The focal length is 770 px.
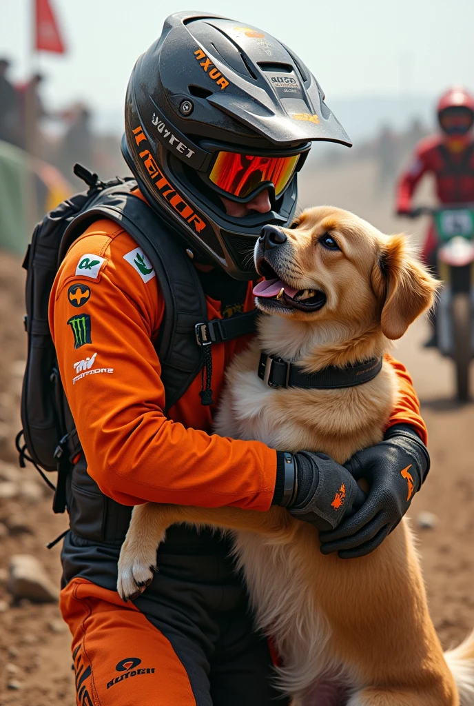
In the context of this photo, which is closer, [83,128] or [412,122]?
[83,128]

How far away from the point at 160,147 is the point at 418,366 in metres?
8.68

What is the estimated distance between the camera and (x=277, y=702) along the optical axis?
2705mm

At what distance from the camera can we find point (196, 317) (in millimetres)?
2438

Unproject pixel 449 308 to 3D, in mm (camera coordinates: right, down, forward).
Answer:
(2135, -446, 7711)

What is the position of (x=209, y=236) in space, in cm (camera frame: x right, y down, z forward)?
(-9, -38, 251)

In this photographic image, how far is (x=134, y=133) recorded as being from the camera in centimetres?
267

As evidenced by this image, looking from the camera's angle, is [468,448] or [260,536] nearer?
[260,536]

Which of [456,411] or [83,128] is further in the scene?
[83,128]

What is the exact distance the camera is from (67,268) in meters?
2.36

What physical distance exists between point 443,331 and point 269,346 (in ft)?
17.4

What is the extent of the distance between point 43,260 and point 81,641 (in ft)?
4.07

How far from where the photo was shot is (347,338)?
2762 millimetres

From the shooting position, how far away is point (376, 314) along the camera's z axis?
2.78 metres

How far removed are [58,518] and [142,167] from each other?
3185 mm

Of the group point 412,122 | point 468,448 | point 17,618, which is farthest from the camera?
point 412,122

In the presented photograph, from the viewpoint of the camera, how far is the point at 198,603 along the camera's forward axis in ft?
8.36

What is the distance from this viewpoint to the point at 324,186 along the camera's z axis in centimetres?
4294

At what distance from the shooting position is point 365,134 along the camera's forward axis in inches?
2299

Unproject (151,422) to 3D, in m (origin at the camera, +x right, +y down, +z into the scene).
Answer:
(-0.25, 0.20, 2.26)

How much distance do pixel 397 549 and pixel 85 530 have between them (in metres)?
1.06

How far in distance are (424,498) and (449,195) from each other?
4331 mm

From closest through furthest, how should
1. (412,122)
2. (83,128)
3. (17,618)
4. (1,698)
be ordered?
(1,698) → (17,618) → (83,128) → (412,122)
